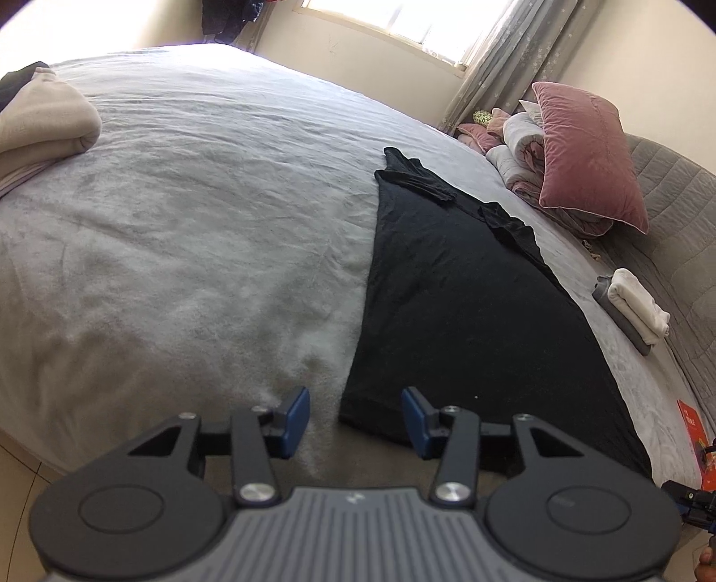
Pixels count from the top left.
Between the bundled quilt at (528, 148) and the pink pillow at (586, 152), the one that comes first in depth is the pink pillow.
The wide bed at (188, 233) lies at roughly 0.204 m from the camera.
The long black garment at (452, 305) is at a depth of 0.274 m.
Point (382, 113) appears at a camera distance of 1.079 m.
Point (257, 382) lies at a distance from the pink pillow at (586, 152) of about 1.173 m.
Point (302, 171) lies at roughly 0.359 m from the camera.
Of the two, point (331, 397) and point (539, 73), the one nearest the camera is point (331, 397).
The distance between the camera and point (257, 382) comes out to 0.153 m.
